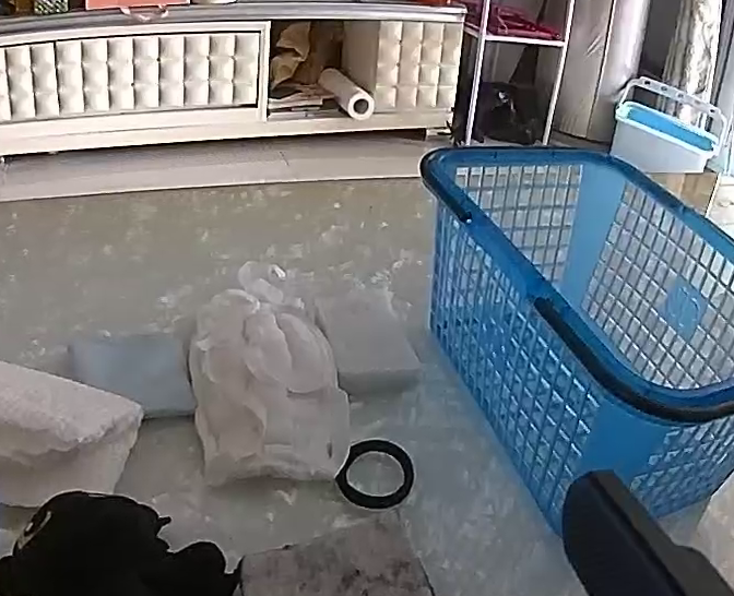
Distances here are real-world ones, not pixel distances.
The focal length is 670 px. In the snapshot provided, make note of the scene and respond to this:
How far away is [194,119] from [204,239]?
1.264 meters

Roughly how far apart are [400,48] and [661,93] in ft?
3.057

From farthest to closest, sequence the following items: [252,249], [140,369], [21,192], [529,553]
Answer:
[21,192] > [252,249] > [140,369] > [529,553]

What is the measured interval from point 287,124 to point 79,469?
1.630 meters

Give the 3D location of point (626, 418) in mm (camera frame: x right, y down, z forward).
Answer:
(117, 54, 280)

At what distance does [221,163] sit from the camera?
1727 millimetres

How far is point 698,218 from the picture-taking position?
40.9 cm

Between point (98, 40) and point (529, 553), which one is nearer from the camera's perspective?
point (529, 553)

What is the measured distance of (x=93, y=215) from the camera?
583 millimetres

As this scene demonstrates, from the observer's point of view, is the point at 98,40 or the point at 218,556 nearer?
the point at 218,556

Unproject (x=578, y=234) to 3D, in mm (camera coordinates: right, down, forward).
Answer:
(162, -47, 490)

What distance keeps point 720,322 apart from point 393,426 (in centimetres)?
22.5

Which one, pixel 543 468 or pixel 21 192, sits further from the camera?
pixel 21 192

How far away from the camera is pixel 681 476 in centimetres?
31.8

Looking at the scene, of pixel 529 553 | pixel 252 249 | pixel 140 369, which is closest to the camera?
pixel 529 553

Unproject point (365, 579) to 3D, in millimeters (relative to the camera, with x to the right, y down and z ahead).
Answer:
(2, 138, 309)

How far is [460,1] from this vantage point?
1849mm

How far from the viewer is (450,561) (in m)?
0.327

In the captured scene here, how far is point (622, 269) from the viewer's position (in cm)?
47.6

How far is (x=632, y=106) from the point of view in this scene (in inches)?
80.99

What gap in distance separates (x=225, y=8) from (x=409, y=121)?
2.182ft

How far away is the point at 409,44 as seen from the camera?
1839 millimetres

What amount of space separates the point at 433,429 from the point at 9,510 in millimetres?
254
